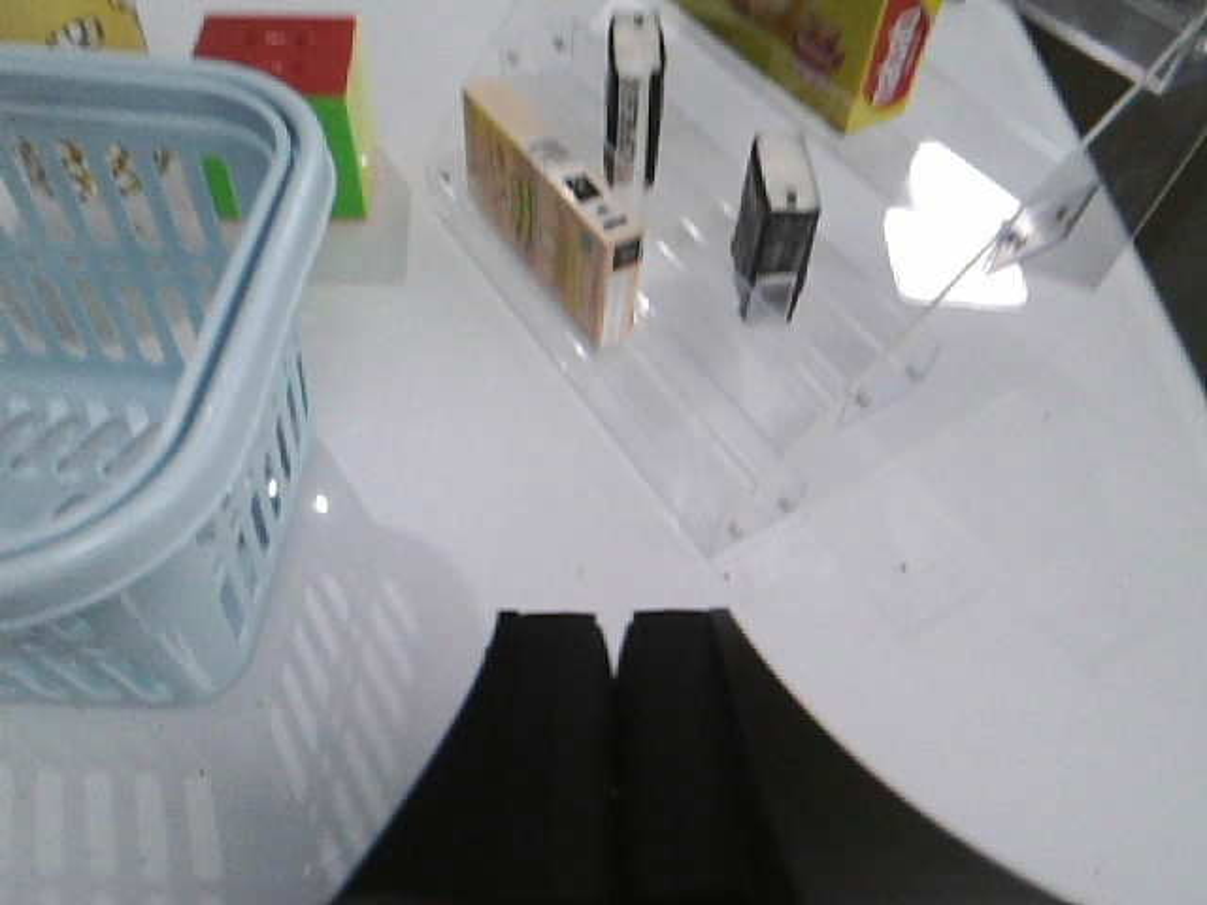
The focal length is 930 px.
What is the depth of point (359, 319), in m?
0.529
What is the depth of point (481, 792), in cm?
7.9
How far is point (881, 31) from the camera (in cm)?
38.0
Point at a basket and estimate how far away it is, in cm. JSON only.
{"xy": [95, 574], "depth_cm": 23.3}
